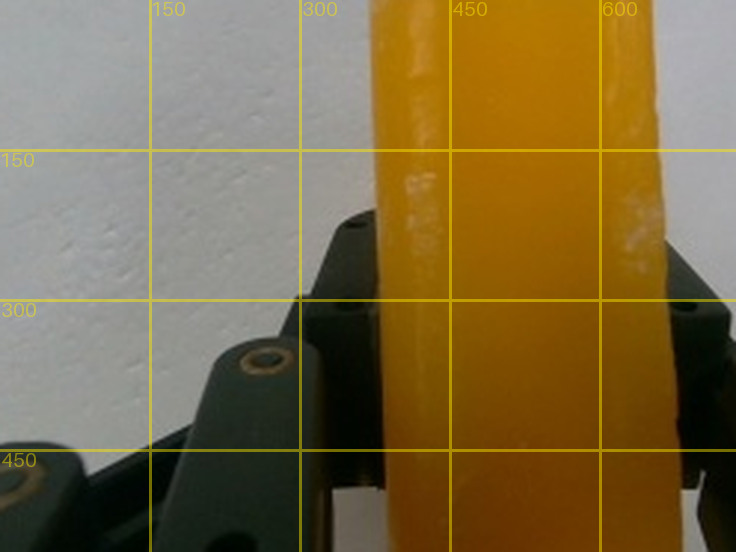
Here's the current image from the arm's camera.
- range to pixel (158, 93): 13.7 cm
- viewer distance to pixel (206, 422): 6.9 cm
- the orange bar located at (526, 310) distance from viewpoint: 6.2 cm
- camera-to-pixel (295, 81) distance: 13.4 cm
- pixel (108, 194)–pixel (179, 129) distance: 1.9 cm
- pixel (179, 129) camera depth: 13.6 cm
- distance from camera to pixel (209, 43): 13.7 cm
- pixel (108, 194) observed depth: 13.7 cm
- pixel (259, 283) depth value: 13.3 cm
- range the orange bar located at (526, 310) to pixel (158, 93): 10.3 cm
